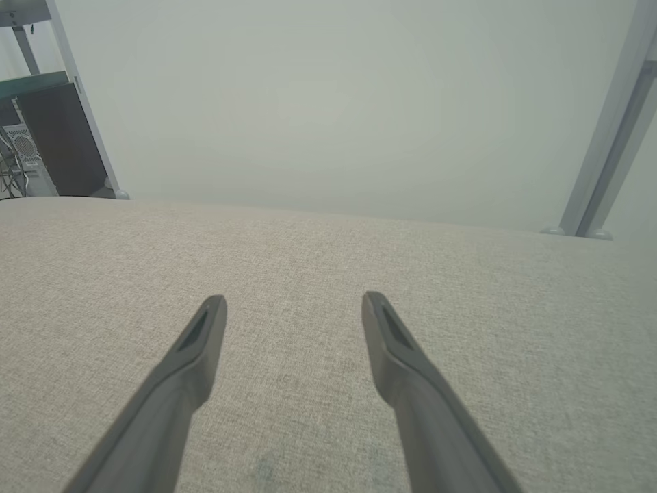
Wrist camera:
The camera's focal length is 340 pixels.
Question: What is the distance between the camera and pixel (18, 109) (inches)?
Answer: Somewhere near 45.5 in.

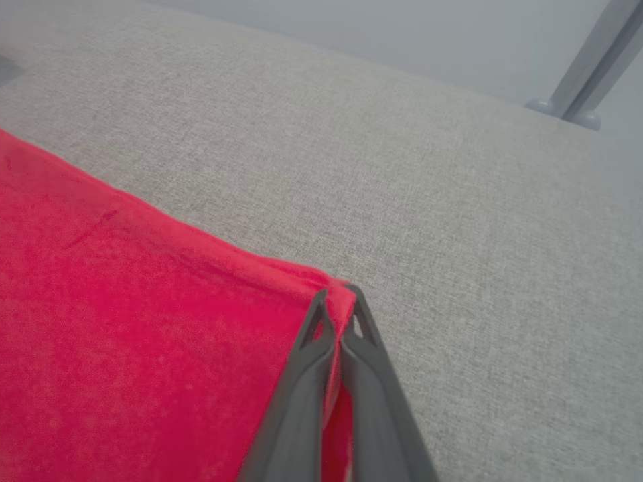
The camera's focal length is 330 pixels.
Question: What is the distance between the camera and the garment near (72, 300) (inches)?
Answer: Somewhere near 5.1 in.

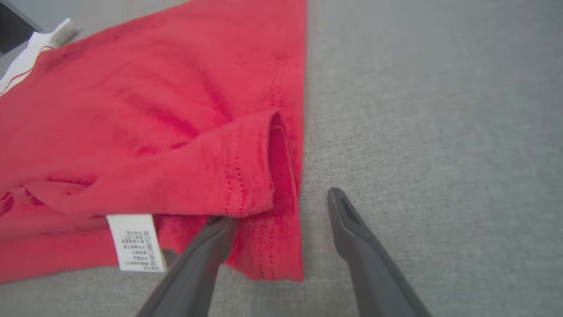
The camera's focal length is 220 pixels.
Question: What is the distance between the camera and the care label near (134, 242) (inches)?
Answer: Somewhere near 3.9 in.

